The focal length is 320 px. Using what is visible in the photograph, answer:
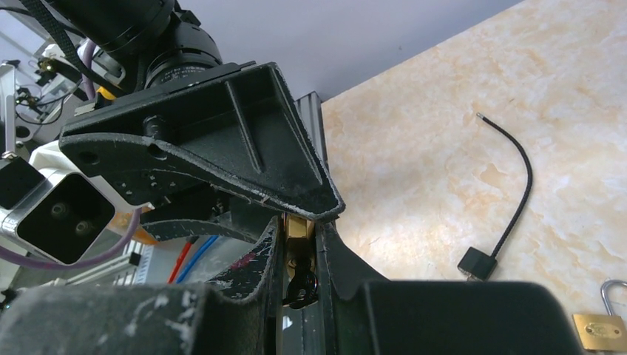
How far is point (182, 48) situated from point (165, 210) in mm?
105

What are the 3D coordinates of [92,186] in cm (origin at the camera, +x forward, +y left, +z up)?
(18.0, 12.6, -0.4)

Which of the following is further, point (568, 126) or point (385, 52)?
point (385, 52)

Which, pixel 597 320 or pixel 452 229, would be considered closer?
pixel 597 320

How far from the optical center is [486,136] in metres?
0.472

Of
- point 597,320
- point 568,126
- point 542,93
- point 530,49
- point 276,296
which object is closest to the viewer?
point 276,296

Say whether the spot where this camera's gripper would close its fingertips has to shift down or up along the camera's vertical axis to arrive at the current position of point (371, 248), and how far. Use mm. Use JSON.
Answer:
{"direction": "down", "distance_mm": 81}

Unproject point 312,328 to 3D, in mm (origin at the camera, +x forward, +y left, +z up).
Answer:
(453, 2, -211)

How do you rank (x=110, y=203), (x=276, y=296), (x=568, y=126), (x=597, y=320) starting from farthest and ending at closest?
(x=568, y=126)
(x=597, y=320)
(x=110, y=203)
(x=276, y=296)

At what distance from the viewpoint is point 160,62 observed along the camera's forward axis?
0.657 feet

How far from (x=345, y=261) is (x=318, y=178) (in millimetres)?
42

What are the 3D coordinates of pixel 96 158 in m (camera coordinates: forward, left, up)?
(0.141, 0.097, 0.009)

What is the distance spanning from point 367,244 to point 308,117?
0.345 meters

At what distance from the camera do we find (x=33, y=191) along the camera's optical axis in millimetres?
160

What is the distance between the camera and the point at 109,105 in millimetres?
149

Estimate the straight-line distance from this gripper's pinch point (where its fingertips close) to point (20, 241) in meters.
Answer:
0.140

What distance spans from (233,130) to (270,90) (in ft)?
0.087

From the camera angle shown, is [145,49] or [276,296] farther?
[145,49]

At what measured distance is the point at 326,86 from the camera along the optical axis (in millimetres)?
751

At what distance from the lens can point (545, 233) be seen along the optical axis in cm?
37.0

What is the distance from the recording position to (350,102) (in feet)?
2.215

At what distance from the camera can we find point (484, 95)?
510 millimetres

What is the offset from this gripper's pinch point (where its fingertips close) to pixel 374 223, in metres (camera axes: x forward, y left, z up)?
(0.346, -0.098, -0.047)

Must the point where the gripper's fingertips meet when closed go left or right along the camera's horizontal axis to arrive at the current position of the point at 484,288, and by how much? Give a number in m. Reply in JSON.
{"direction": "right", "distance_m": 0.022}

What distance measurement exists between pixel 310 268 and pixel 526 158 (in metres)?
0.421

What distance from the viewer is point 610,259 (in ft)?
1.076

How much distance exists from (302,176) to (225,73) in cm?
6.5
